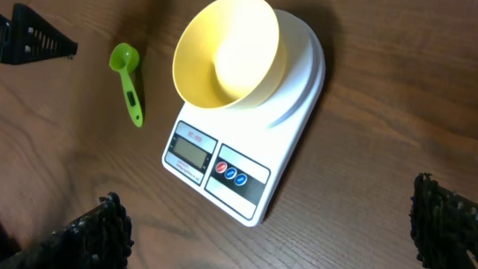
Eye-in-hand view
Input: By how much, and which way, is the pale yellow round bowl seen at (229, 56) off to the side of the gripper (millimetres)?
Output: 36 millimetres to the left, approximately.
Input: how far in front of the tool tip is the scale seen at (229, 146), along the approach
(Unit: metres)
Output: 0.193 metres from the fingertips.
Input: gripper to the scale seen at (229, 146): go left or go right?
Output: Should be left.
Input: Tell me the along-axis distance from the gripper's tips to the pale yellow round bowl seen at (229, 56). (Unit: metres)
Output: Close to 0.240 metres.
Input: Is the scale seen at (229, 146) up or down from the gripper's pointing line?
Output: It's down in the gripper's frame.
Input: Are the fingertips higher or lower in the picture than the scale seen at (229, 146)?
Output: The fingertips are lower in the picture.
